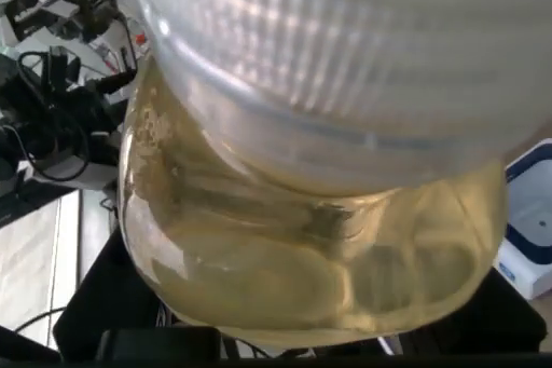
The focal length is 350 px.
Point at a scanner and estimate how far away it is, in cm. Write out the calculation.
Pixel: (541, 214)
Edge pixels: (539, 141), (539, 295)
Size in the image = 295 - 141 = 154 px
Physical size: about 14.0 cm
Depth = focal length * physical size / size in the image = 350 * 14.0 / 154 = 31.8 cm
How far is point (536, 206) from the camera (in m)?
0.311
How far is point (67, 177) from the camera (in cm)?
54.8
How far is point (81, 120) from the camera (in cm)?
54.8
